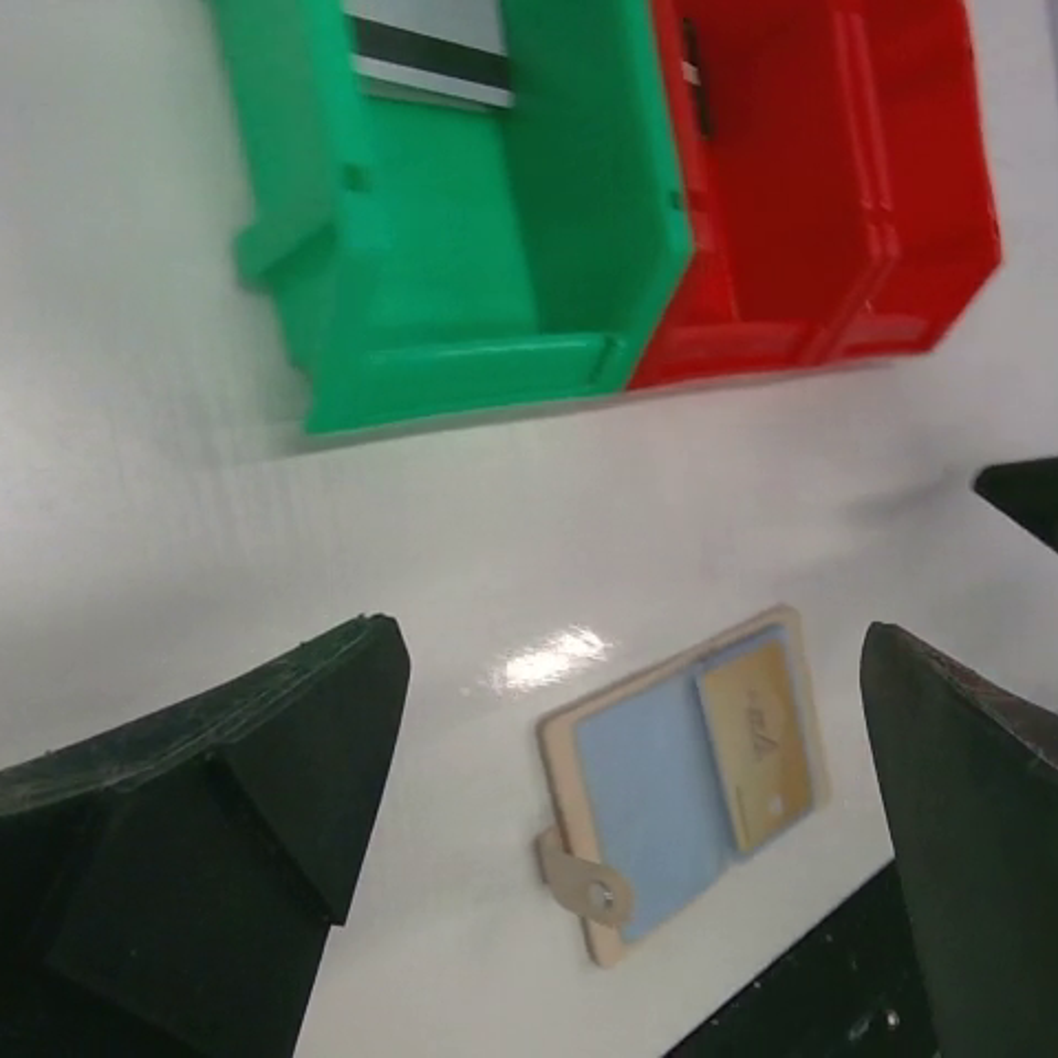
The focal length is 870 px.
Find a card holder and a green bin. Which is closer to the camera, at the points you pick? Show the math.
Card holder: pixel (679, 770), depth ≈ 36.8 cm
Green bin: pixel (459, 258), depth ≈ 31.1 cm
Compare the depths: 31.1 < 36.8
Answer: green bin
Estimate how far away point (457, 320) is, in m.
0.309
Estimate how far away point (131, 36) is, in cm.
24.2
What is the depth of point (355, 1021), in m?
0.272
